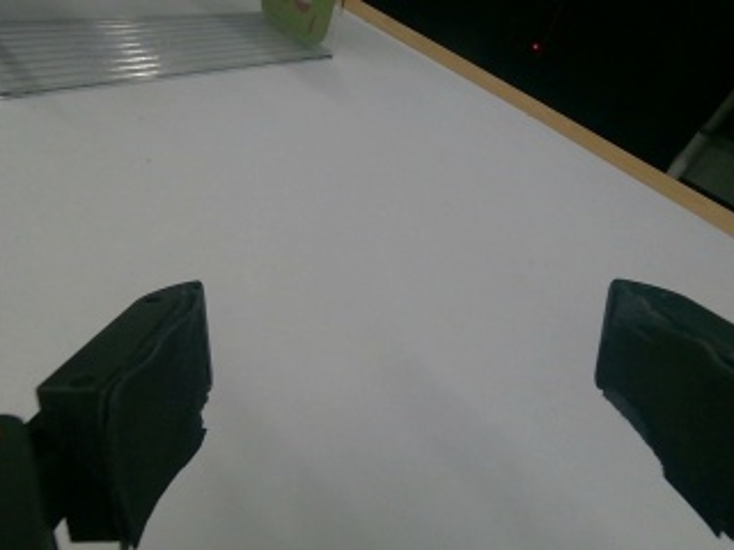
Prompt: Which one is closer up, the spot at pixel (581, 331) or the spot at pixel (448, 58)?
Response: spot at pixel (581, 331)

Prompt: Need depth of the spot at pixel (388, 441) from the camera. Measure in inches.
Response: 7.0

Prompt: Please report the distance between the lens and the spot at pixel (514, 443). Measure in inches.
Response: 7.5

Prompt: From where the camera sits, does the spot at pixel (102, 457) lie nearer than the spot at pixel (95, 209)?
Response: Yes.

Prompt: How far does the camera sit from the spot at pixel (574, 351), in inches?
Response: 9.2

